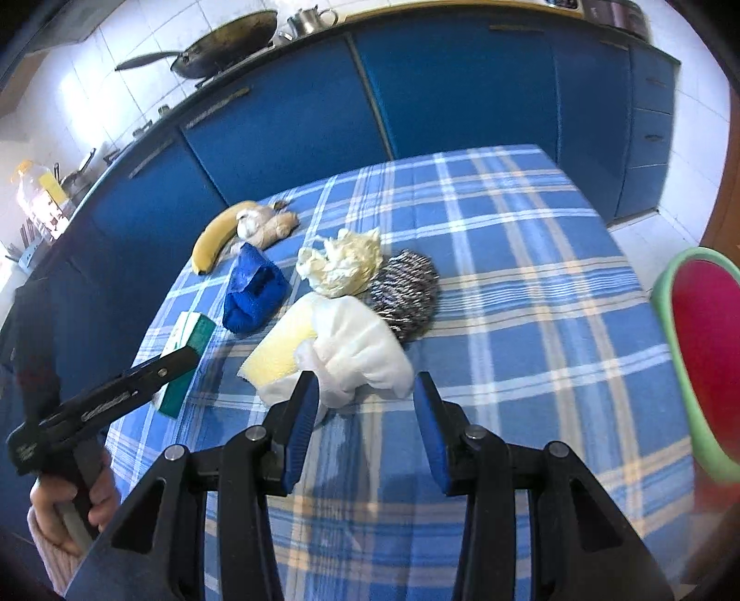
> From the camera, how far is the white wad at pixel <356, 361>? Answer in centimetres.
Depth: 14.7 centimetres.
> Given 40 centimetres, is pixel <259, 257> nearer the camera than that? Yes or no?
yes
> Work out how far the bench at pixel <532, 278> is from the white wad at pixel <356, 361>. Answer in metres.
Approximately 0.140 metres.
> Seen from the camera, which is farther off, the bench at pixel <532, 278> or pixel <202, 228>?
Pixel <202, 228> is the more distant one.
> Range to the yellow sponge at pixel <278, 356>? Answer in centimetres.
Maybe 18.1 centimetres.
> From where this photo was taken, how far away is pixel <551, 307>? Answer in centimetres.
Depth: 16.3 centimetres.
